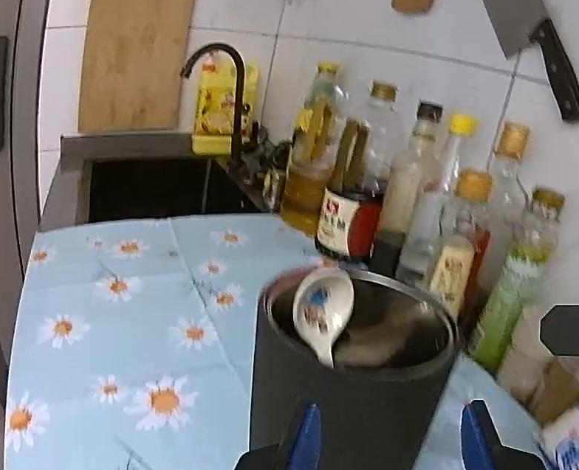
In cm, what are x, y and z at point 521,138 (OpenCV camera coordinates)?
(23.4, -10.8, 42.4)

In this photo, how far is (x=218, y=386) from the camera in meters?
0.39

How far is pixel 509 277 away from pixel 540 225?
2.47 inches

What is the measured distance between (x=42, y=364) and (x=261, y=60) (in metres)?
0.97

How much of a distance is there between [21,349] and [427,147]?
519 millimetres

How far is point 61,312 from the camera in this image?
0.46 m

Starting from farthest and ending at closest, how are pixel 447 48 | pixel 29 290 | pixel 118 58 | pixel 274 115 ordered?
pixel 274 115
pixel 118 58
pixel 447 48
pixel 29 290

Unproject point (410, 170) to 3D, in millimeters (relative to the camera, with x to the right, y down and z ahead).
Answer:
(149, -84, 556)

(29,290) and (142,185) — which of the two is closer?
(29,290)

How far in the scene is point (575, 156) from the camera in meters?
0.40

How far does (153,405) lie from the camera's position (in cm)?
36.1

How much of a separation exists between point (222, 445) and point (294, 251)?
0.38 m

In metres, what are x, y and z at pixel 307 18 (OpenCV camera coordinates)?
(0.018, -0.499, 0.971)

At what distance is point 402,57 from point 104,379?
0.60 m

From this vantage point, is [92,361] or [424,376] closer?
[424,376]

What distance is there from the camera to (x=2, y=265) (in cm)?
109.7

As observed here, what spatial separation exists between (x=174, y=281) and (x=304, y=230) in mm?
263

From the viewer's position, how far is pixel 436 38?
0.59 metres

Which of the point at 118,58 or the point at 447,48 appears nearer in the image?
the point at 447,48

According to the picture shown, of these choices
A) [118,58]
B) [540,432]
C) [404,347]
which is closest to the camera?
[404,347]

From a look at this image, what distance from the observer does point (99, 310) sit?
1.571 feet

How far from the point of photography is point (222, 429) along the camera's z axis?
0.35 m

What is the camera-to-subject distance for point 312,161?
27.85 inches
